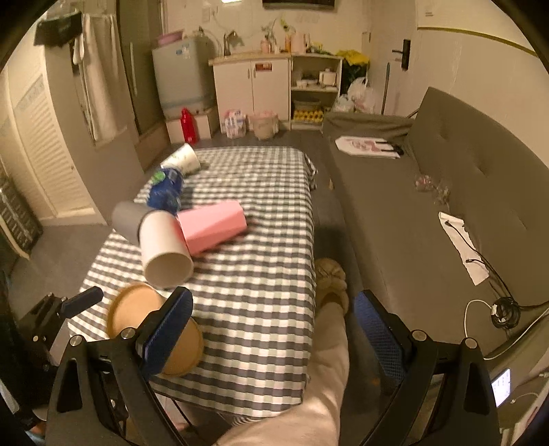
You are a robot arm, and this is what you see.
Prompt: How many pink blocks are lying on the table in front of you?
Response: There is one pink block on the table.

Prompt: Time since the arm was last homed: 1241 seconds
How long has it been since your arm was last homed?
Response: 1241 seconds

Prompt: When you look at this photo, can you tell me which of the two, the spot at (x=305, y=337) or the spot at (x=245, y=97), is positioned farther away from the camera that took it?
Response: the spot at (x=245, y=97)

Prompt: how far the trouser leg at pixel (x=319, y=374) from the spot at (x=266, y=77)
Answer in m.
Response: 2.07 meters

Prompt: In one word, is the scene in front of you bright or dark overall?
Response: Bright

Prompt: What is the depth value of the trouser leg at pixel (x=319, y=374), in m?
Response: 0.32 meters

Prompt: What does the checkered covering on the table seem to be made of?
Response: Woven cloth

